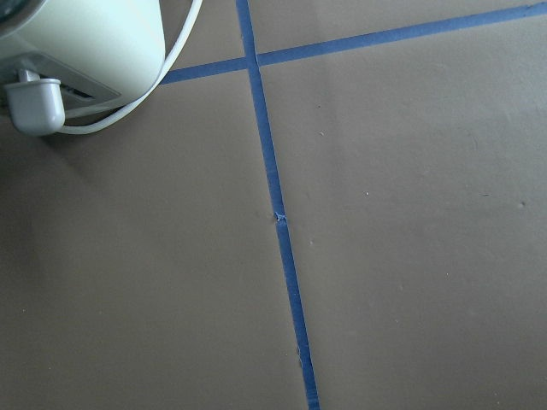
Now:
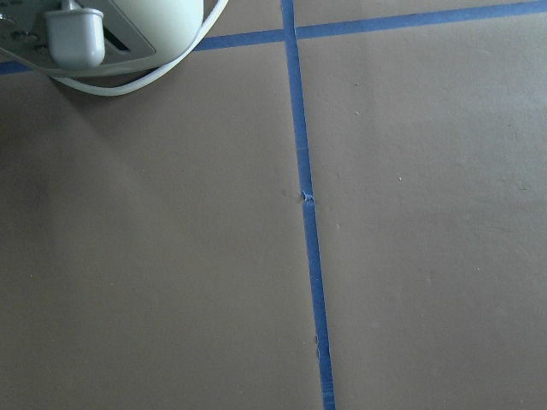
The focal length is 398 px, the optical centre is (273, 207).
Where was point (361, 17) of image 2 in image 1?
[320, 40]
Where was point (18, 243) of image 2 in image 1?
[8, 280]
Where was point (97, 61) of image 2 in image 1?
[59, 125]
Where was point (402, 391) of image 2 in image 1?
[383, 393]
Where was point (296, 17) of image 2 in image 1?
[256, 45]
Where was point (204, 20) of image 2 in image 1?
[166, 56]
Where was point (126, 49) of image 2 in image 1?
[91, 96]
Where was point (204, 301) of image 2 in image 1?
[189, 322]
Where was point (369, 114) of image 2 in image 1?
[334, 134]
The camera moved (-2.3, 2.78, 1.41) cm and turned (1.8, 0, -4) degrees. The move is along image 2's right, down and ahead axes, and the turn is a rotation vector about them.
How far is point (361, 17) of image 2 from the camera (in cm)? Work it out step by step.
Same point in image 1: (320, 40)
Lens distortion: small
With the camera's turn undone = (320, 40) rotated by (-1.8, 0, 4) degrees = (330, 58)
Parallax in y = 58 - 17 = 41 px
Pixels from centre = 58 - 207 = -149 px
Depth = (focal length * move down - pixels from centre * move ahead) / parallax = (398 * 2.78 - (-149) * 1.41) / 41 = (1106.44 - (-210.09)) / 41 = 1316.53 / 41 = 32.1 cm
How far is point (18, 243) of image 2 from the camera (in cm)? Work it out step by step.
Same point in image 1: (8, 280)
Lens distortion: small
With the camera's turn undone = (8, 280) rotated by (-1.8, 0, 4) degrees = (2, 274)
Parallax in y = 274 - 243 = 31 px
Pixels from centre = 274 - 207 = 67 px
Depth = (focal length * move down - pixels from centre * move ahead) / parallax = (398 * 2.78 - 67 * 1.41) / 31 = (1106.44 - 94.47) / 31 = 1011.97 / 31 = 32.6 cm
